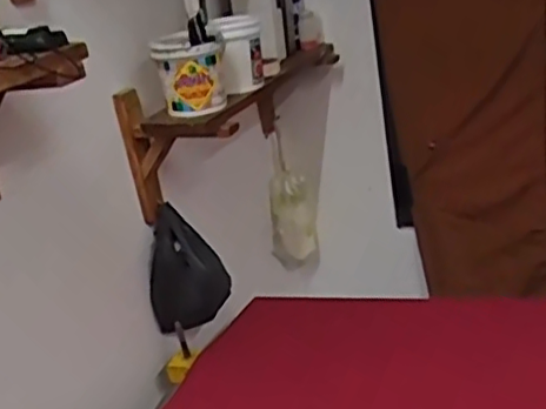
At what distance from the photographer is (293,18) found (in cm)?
157.1

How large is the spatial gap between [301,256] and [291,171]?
26.4 cm

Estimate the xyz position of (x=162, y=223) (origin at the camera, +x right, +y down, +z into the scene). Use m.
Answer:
(-0.203, 0.036, 1.367)

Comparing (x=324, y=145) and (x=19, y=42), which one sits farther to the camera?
(x=324, y=145)

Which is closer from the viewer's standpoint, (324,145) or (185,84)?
(185,84)

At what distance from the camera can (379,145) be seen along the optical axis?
1702 mm

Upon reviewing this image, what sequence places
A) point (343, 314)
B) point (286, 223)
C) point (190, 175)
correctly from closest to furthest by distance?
1. point (343, 314)
2. point (190, 175)
3. point (286, 223)

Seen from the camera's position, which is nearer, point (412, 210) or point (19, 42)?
point (19, 42)

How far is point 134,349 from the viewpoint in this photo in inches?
53.15

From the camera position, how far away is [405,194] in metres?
1.808

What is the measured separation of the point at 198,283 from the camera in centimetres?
141.3

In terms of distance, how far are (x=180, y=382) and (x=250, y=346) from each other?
16.6cm

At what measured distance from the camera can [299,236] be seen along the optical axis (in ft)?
6.174

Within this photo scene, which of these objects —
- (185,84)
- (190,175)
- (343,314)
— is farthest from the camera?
(190,175)

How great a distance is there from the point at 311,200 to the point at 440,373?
23.89 inches

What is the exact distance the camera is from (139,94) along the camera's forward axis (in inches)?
51.04

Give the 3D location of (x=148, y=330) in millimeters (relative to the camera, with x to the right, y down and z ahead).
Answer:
(-234, 239, 1396)

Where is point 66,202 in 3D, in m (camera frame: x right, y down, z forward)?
(-0.340, -0.003, 1.220)

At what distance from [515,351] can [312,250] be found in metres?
0.731

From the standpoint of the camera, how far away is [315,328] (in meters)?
1.413

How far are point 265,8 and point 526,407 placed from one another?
0.900 m

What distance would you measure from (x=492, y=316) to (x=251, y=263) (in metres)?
0.736

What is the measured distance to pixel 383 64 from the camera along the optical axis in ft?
5.500
